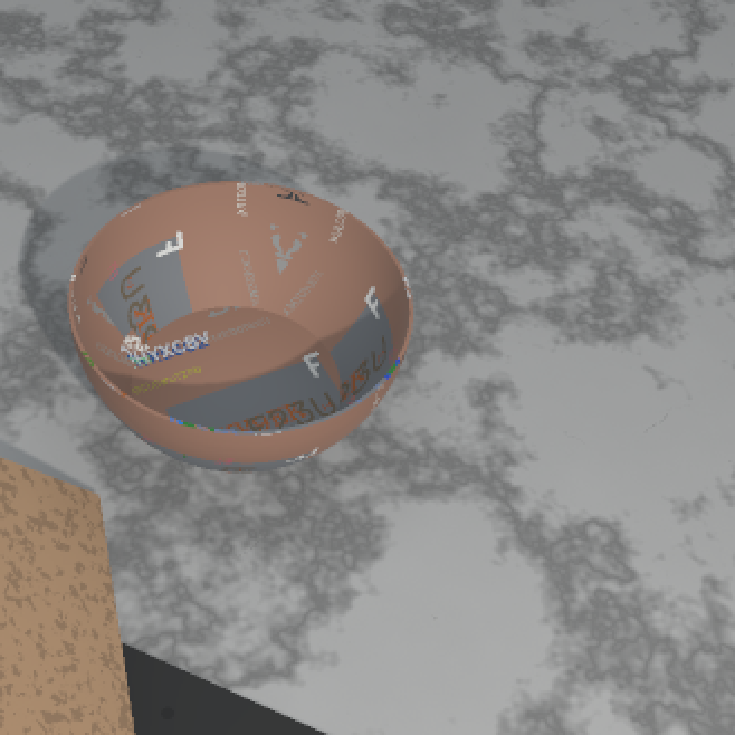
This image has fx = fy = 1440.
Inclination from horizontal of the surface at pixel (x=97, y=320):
66 deg
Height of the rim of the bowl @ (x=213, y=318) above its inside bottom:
1.7 in
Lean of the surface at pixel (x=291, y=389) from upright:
90 deg
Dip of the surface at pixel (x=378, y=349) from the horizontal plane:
64 deg
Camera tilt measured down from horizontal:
49 deg
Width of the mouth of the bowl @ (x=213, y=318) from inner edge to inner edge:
4.3 in
